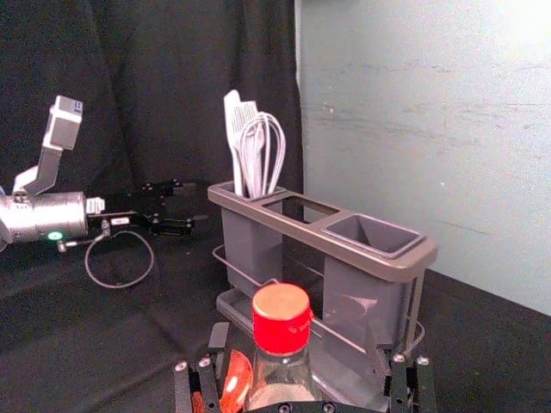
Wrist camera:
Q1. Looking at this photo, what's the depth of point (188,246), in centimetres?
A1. Approximately 57.6 cm

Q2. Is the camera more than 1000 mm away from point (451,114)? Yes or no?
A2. No

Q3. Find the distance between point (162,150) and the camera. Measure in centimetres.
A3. Approximately 87.9 cm

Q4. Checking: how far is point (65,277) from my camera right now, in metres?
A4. Approximately 0.508 m

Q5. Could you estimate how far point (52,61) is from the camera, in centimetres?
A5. Approximately 68.4 cm

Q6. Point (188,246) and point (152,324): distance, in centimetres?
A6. Approximately 18.2 cm

